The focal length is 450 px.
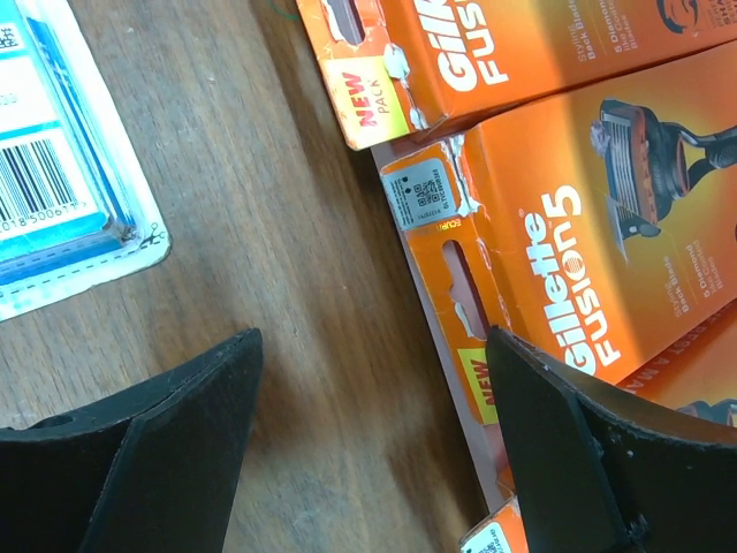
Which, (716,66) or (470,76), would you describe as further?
(716,66)

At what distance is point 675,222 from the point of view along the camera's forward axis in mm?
171

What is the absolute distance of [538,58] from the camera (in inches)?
5.91

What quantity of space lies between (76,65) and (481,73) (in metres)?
0.130

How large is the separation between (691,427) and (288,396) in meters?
0.130

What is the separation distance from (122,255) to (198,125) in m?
0.052

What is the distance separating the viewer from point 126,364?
148mm

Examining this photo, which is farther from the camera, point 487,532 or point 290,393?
point 290,393

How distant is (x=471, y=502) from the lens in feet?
0.644

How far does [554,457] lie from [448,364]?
7.7 centimetres

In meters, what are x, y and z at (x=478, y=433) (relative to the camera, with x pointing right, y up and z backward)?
(0.037, -0.055, -0.166)

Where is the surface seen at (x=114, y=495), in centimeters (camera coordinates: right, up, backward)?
(-3.9, -3.2, -6.7)

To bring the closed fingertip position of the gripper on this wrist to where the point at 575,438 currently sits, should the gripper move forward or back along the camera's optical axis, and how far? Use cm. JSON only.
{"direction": "back", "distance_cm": 6.5}

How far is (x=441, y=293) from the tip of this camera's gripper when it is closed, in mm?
28

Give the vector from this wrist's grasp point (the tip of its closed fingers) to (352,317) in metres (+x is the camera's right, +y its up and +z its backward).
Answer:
(-0.008, 0.005, -0.029)

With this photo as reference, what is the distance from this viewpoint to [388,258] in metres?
0.184

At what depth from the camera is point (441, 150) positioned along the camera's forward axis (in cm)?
14.1

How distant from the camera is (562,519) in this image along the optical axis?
0.298 ft

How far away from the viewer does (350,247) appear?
0.586 ft

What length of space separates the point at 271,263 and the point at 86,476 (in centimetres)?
11.2

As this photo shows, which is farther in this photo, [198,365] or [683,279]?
[683,279]

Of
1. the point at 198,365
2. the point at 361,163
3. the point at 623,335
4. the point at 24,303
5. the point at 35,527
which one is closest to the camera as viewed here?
the point at 35,527

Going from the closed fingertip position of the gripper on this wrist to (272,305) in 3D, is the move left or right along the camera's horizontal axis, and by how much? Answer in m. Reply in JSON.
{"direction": "left", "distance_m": 0.037}

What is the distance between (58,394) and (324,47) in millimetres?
136

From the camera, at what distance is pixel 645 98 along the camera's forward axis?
16.5cm

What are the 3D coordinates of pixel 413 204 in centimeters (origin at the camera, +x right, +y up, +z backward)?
(1.2, 2.6, -14.8)

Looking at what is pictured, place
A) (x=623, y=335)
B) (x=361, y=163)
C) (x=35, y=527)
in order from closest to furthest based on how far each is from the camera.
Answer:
(x=35, y=527) < (x=623, y=335) < (x=361, y=163)
